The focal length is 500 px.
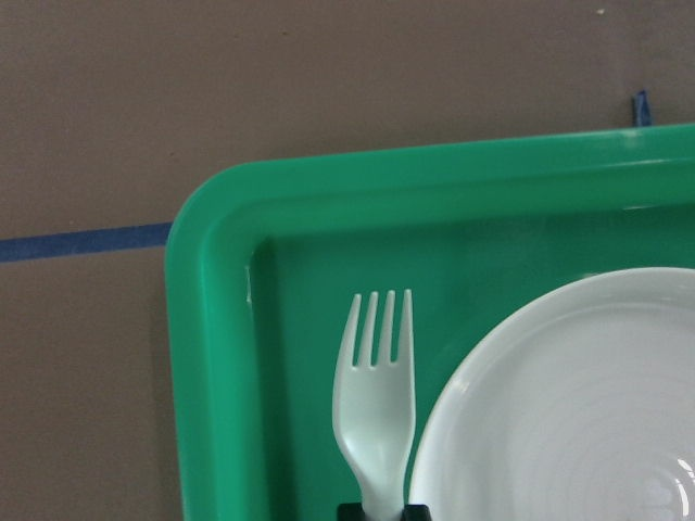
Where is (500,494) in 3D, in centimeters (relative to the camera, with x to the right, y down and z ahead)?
(5.9, 9.0, 19.5)

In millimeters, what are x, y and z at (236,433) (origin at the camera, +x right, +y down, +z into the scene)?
(-42, 65, 192)

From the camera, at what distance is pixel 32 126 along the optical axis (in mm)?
222

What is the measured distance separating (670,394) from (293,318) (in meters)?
0.151

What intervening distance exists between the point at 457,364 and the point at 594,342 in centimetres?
5.3

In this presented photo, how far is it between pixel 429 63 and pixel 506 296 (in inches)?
4.12

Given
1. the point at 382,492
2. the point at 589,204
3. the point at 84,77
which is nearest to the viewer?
the point at 382,492

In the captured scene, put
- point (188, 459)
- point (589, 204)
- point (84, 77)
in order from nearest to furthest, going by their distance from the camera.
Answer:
point (188, 459), point (589, 204), point (84, 77)

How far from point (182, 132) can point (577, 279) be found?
0.583 ft

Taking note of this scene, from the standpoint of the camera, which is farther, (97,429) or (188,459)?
(97,429)

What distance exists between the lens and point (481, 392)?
0.195 m

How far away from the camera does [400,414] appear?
15.1 centimetres

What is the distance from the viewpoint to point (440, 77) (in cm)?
21.6

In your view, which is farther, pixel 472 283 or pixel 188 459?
pixel 472 283

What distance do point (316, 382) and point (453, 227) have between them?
0.086 m

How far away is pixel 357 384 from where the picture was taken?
6.09 inches

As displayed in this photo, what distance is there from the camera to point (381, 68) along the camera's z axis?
21.7cm

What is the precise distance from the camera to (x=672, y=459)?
19.3 centimetres

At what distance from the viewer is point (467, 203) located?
0.638ft

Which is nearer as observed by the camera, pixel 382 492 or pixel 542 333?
pixel 382 492

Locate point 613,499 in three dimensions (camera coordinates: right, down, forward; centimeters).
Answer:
(10.2, 9.1, 19.2)

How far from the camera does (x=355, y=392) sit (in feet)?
0.503

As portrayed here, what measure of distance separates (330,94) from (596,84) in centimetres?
11.3
